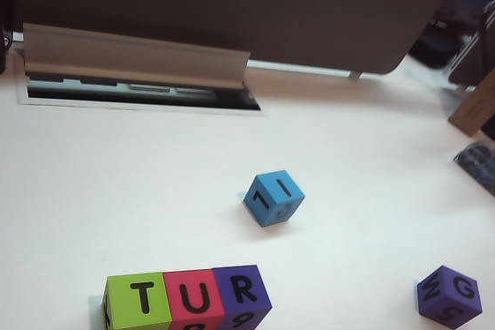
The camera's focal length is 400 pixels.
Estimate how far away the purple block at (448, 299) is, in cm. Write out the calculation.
Physical span: about 6.9 cm
Endpoints: (438, 322), (461, 274)
Span in pixels = sqrt((461 - 438)^2 + (322 - 274)^2) = 53 px
Distance = focal length * physical span / span in pixels = 400 * 6.9 / 53 = 52.1 cm
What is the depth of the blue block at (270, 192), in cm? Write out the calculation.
Physical span: about 7.4 cm
Endpoints: (257, 174), (288, 218)
Span in pixels = sqrt((288 - 257)^2 + (218 - 174)^2) = 54 px
Distance = focal length * physical span / span in pixels = 400 * 7.4 / 54 = 54.8 cm
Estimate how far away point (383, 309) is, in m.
0.505
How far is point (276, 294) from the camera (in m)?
0.468
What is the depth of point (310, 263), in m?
0.516
